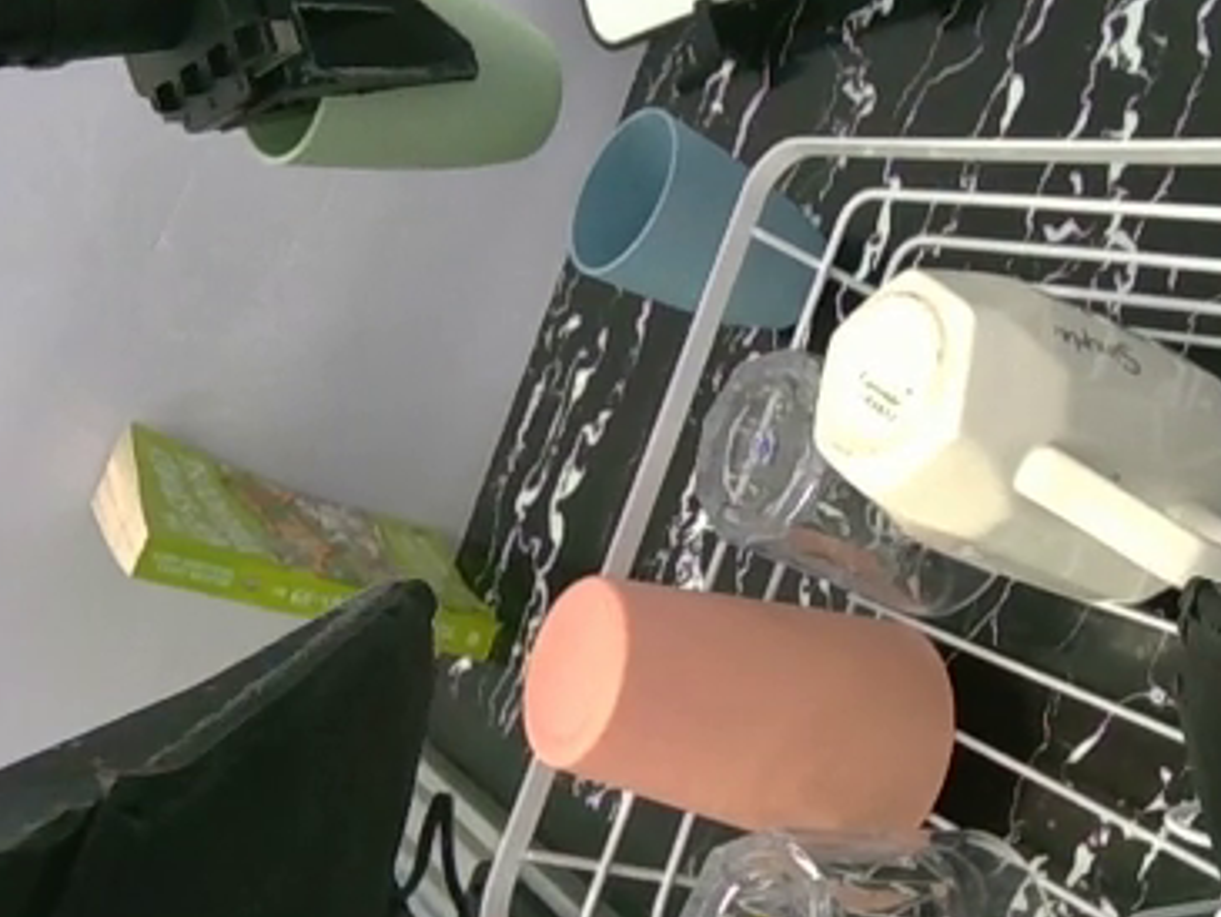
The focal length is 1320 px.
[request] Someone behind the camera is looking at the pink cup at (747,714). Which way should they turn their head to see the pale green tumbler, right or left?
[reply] left
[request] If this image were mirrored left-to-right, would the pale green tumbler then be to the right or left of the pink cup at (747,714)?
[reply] right
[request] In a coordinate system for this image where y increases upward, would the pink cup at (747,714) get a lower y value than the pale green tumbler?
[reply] yes
